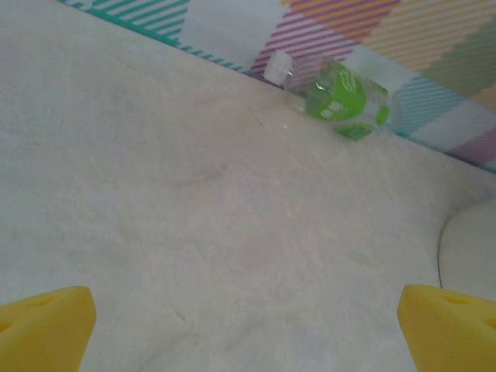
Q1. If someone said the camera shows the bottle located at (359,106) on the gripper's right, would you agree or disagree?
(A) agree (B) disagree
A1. (A) agree

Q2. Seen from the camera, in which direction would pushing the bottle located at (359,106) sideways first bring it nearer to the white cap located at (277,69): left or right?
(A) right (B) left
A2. (B) left

